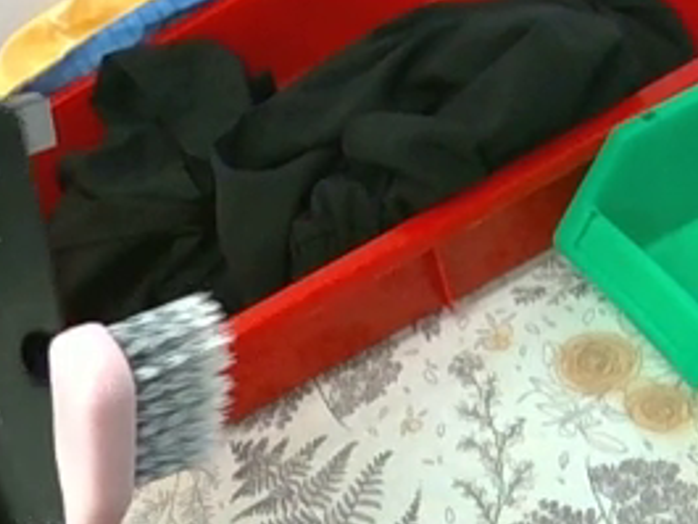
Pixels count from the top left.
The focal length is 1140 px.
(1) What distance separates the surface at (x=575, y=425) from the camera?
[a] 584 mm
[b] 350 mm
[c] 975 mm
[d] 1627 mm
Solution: [a]
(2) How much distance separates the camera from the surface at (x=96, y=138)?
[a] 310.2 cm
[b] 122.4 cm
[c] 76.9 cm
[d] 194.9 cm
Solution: [c]
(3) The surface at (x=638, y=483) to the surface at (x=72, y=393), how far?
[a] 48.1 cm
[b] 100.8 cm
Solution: [a]
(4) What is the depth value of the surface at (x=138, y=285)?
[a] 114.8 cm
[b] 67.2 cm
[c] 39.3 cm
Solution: [b]
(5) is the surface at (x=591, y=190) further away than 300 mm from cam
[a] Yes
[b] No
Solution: [a]
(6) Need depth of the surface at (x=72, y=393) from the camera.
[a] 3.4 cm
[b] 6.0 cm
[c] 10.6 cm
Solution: [c]
